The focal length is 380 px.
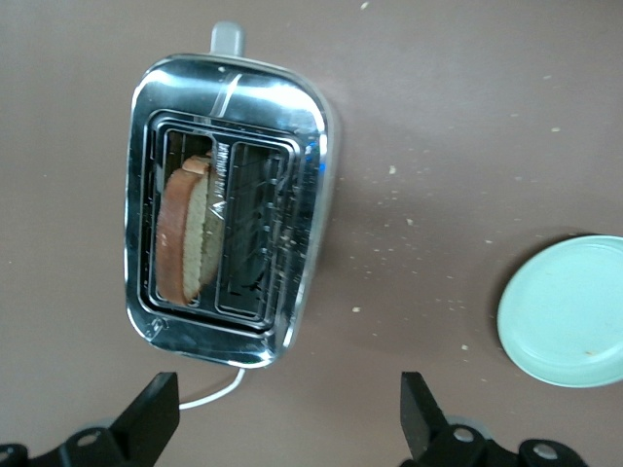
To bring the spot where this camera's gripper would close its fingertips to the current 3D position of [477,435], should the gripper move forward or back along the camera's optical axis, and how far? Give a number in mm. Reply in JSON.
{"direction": "back", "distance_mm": 60}

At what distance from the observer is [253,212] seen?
306mm

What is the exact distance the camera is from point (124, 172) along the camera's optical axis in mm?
481

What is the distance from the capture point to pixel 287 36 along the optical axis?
0.416m

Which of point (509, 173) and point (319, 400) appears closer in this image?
point (509, 173)

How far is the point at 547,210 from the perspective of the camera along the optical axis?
43.6 centimetres

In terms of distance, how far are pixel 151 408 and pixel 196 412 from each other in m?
0.515

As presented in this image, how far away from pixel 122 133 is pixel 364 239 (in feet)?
1.082

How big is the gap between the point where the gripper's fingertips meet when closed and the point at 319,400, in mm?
420

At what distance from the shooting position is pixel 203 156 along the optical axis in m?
0.290

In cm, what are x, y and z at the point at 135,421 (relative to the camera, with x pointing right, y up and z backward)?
(-5.5, -5.6, -11.5)

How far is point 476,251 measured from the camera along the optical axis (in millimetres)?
459

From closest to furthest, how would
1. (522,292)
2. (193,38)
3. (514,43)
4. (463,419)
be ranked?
(514,43)
(193,38)
(522,292)
(463,419)

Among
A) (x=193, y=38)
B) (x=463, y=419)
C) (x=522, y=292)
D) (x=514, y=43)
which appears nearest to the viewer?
(x=514, y=43)

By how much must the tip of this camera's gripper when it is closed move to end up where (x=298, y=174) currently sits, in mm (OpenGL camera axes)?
(-1, 108, -110)

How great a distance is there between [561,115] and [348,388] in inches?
16.96

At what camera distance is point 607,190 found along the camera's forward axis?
1.387ft

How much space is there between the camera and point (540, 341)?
0.475m

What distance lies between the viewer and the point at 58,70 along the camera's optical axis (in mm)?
454

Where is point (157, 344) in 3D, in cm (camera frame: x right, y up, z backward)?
(-13.8, -9.4, -32.8)

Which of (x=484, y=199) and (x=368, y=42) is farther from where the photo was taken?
(x=484, y=199)

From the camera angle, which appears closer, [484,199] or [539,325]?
[484,199]

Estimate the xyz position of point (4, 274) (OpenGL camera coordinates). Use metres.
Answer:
(-0.452, -0.054, -0.544)

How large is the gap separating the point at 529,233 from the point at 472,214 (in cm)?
7.1

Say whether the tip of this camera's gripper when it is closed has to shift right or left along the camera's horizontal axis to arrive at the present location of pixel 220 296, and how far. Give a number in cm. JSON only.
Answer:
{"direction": "left", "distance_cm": 6.8}

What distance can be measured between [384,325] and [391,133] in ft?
0.806

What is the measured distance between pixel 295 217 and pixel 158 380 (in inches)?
6.48
